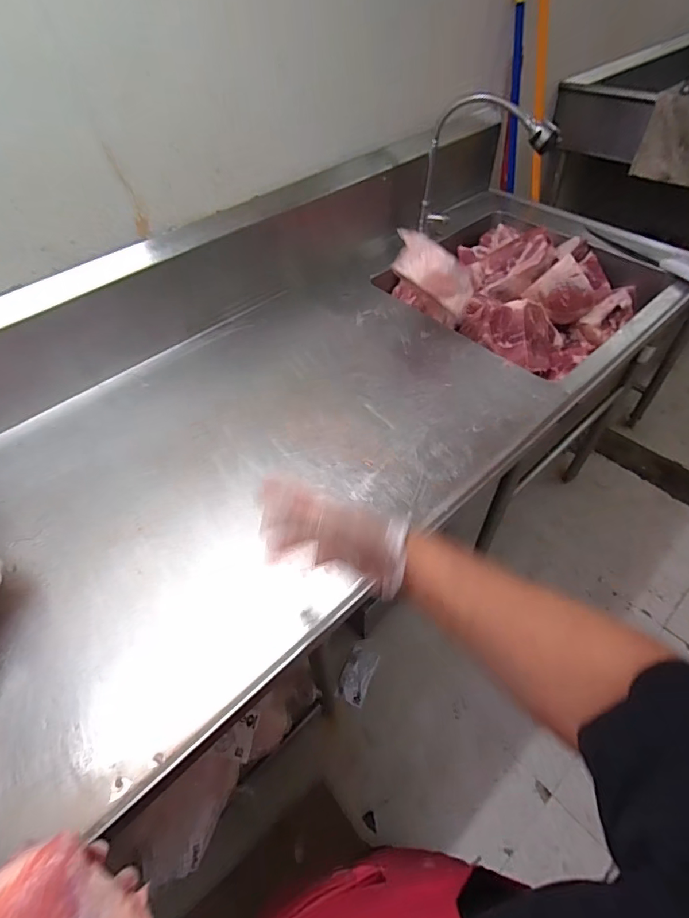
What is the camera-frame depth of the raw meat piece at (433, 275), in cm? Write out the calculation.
Edges: (397, 231), (474, 292)
Physical size across the view ≈ 18.2 cm
Apparent size = √((474 - 397)² + (292 - 231)²) = 98 px
Focal length ≈ 450 px
Depth = focal length × physical size / apparent size = 450 × 18.2 / 98 = 83.6 cm
